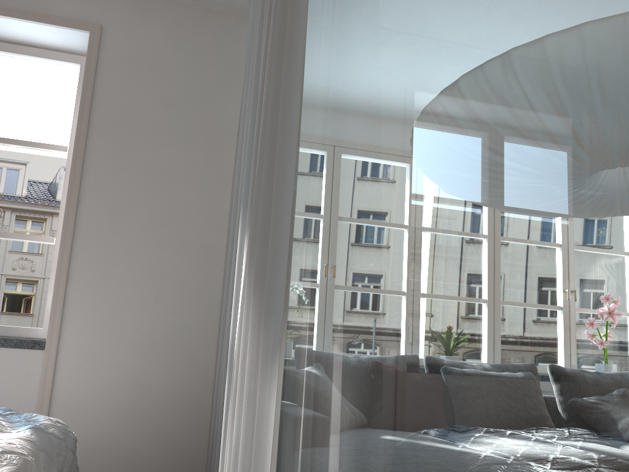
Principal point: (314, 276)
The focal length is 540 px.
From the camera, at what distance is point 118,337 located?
2.76 metres

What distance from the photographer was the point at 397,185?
2.52 feet

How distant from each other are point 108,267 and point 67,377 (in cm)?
58

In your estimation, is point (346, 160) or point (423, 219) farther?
point (346, 160)

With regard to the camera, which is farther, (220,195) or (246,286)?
(220,195)

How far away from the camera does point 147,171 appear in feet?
9.60

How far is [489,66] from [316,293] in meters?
0.73

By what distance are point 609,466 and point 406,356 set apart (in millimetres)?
341

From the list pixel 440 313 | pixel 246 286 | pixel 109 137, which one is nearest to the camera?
pixel 440 313

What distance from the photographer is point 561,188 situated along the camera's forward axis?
42 centimetres

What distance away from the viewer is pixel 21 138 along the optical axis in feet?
93.8

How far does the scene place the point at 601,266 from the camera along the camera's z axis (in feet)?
1.20

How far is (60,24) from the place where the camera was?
9.60 ft

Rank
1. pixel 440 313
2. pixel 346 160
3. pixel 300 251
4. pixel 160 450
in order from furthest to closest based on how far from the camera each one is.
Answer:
pixel 160 450, pixel 300 251, pixel 346 160, pixel 440 313

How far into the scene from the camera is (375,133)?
2.94 ft

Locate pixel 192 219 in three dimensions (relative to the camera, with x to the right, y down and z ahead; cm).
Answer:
(-66, -31, 294)

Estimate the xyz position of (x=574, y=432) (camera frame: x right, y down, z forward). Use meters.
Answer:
(0.18, 0.11, 0.38)

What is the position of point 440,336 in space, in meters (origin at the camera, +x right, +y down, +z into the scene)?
(0.14, 0.06, 0.59)

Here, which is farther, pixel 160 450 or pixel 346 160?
pixel 160 450

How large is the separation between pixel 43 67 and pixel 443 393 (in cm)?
3312

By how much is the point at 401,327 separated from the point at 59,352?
2.44 m

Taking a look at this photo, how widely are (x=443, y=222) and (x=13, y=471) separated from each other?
1.14m

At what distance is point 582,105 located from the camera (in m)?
0.40
